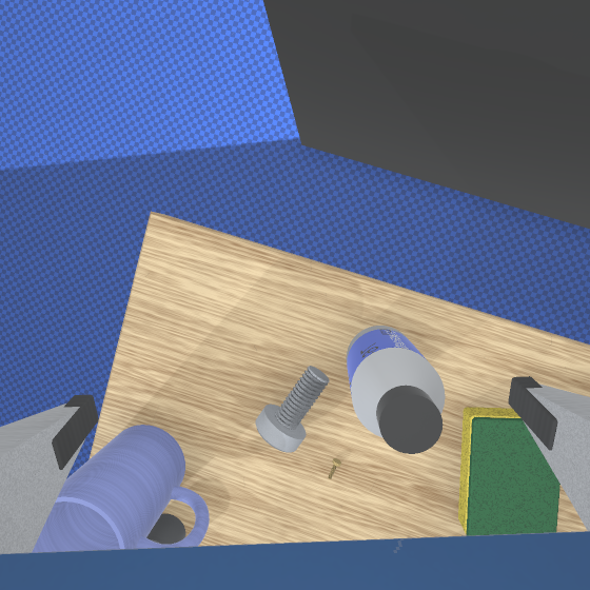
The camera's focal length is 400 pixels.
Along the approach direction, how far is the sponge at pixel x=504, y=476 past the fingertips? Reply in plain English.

Projected onto the approach axis, the distance from the fingertips to the sponge at pixel x=504, y=476 comes to 5.4 in.

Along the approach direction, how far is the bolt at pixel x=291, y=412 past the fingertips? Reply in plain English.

Projected onto the approach axis, the distance from the fingertips to the bolt at pixel x=291, y=412 comes to 6.3 in.

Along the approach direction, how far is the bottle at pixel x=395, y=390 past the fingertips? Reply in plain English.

Projected onto the approach axis, the distance from the fingertips to the bottle at pixel x=395, y=390 comes to 3.3 in.

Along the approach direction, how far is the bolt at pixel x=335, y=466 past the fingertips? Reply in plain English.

Projected onto the approach axis, the distance from the fingertips to the bolt at pixel x=335, y=466 comes to 6.6 in.

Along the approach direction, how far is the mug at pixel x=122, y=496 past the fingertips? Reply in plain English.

Projected onto the approach axis, the distance from the fingertips to the mug at pixel x=122, y=496 comes to 4.3 in.

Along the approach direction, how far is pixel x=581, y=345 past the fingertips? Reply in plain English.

Projected onto the approach axis, the distance from the fingertips to pixel x=581, y=345 comes to 7.0 in.

